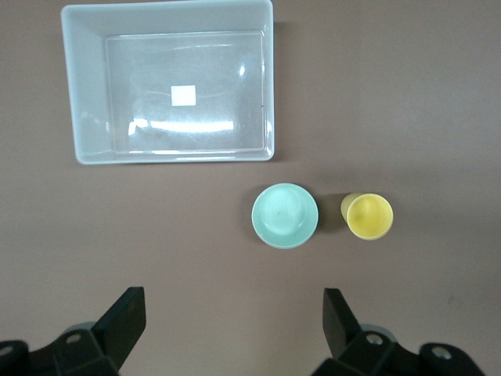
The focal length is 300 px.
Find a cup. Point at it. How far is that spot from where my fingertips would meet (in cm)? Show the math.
Where the fingertips would meet: pixel (233, 306), depth ~ 16.4 cm
Cup: pixel (368, 213), depth ~ 55.5 cm
Forward = object depth - fingertip depth = 55.5 - 16.4 = 39.1 cm
Right of the fingertips ~ 22.2 cm
Down from the fingertips ~ -2.2 cm
Distance = sqrt(forward**2 + right**2 + down**2) = sqrt(39.1**2 + 22.2**2 + (-2.2)**2) = 45.0 cm
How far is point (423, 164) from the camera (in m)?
0.568
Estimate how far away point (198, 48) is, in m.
0.553
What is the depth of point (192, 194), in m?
0.589
